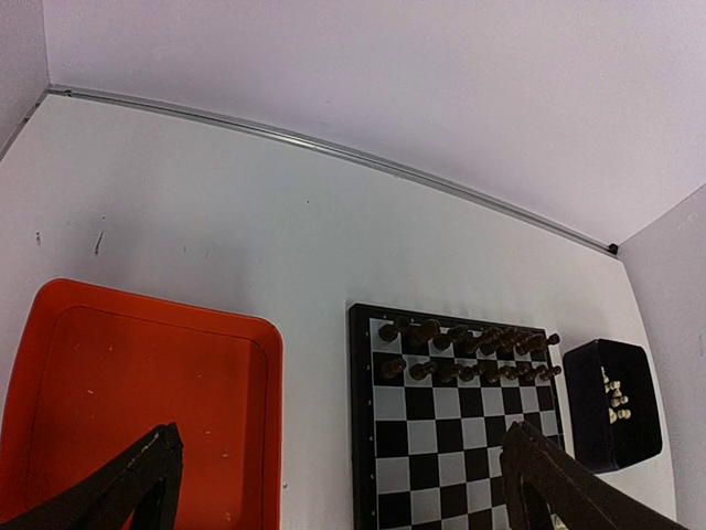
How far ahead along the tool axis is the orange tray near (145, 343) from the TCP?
14.8 centimeters
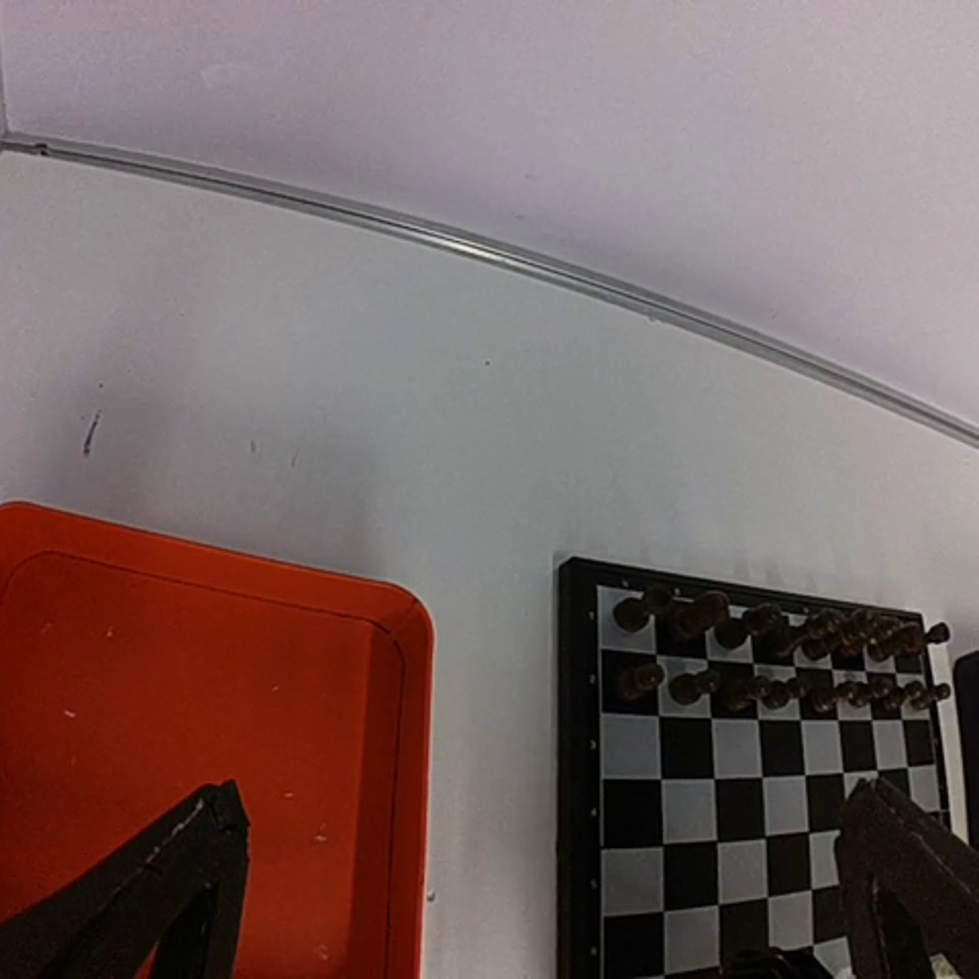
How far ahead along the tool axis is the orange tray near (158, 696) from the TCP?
12.1 centimeters
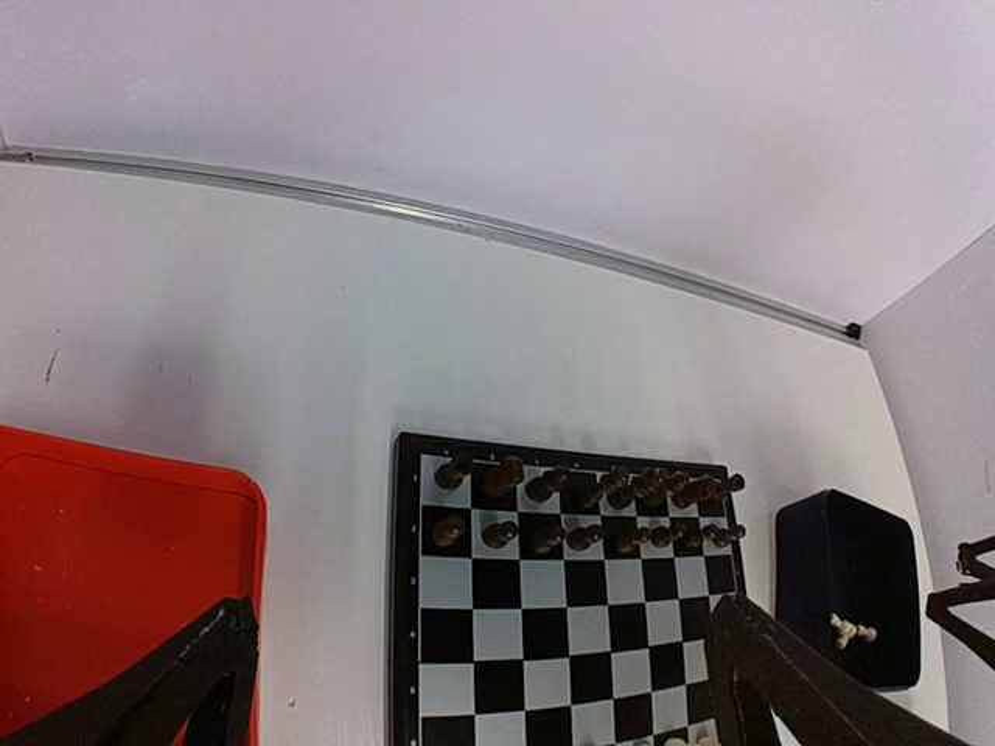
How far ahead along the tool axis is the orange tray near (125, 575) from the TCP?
10.0 centimeters
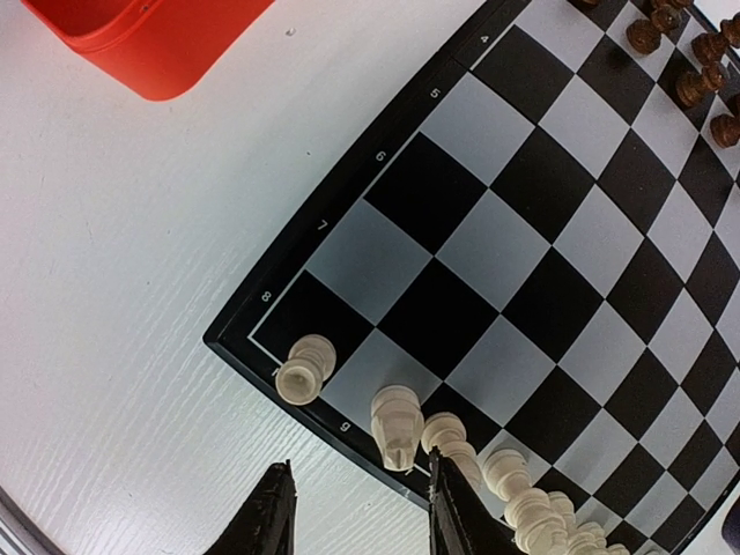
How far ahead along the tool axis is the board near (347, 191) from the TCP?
7.3 centimeters
